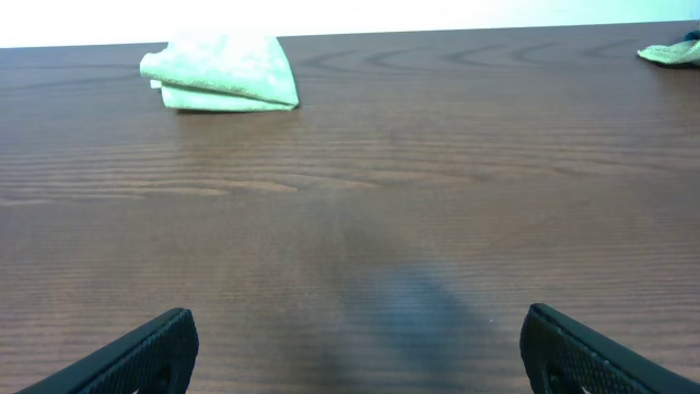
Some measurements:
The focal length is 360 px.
Length of the green cloth at <217, 72> (longest side) in cm? Number only.
15.2
How far should the jaws open to grab the green cloth at <217, 72> in cm? Number only.
8.3
How far away does the green cloth at <217, 72> sit from the point where this was shot in cm? Number only.
37.6
